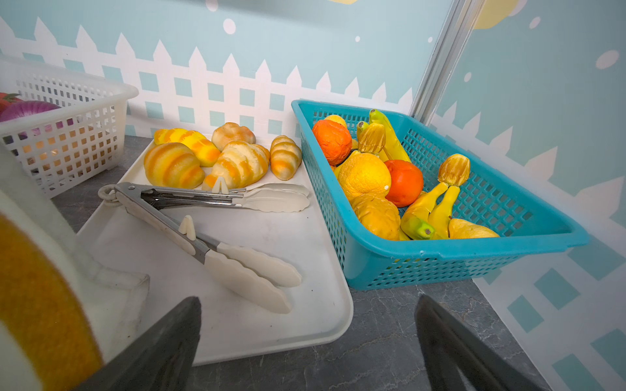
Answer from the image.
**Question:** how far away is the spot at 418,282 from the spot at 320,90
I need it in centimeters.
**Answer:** 36 cm

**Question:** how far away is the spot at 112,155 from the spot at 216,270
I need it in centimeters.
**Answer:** 25 cm

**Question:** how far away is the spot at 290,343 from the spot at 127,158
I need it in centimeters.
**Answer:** 37 cm

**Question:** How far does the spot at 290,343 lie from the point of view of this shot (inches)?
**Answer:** 7 in

